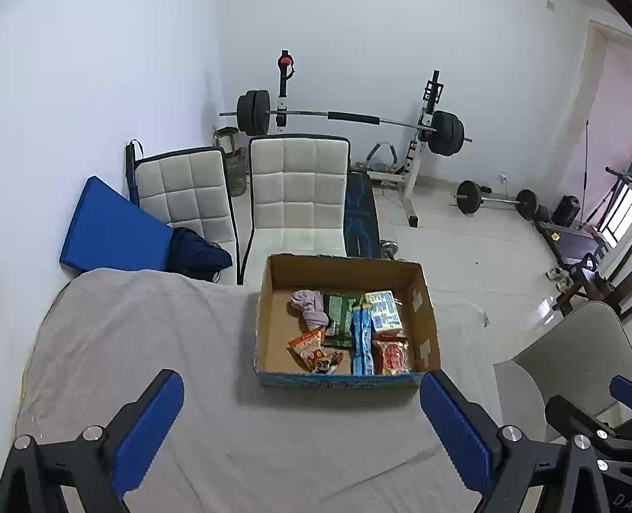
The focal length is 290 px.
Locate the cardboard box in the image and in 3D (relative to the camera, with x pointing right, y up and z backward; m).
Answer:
(348, 325), at (0.066, -0.136, -0.565)

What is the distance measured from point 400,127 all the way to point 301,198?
49.33 inches

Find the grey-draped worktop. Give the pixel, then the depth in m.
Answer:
(184,343), 0.541 m

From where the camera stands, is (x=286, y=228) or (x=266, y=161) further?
(x=286, y=228)

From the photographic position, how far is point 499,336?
55.40 inches

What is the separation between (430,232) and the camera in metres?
1.964

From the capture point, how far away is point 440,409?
8.9cm

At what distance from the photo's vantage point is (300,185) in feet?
3.740

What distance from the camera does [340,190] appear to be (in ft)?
3.772

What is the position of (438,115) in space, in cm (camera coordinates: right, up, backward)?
(79.7, 92.7, -161.2)

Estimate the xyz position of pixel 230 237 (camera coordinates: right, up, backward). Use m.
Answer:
(-0.355, 0.084, -1.172)

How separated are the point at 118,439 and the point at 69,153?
895 mm

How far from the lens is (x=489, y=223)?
7.045 ft

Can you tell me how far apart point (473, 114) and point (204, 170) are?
1.999 meters

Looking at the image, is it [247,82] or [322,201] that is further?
[247,82]

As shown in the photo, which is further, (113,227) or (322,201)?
(322,201)

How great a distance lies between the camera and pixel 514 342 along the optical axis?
1.384 m

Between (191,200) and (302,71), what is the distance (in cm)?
130.6

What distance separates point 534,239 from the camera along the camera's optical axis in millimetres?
2102
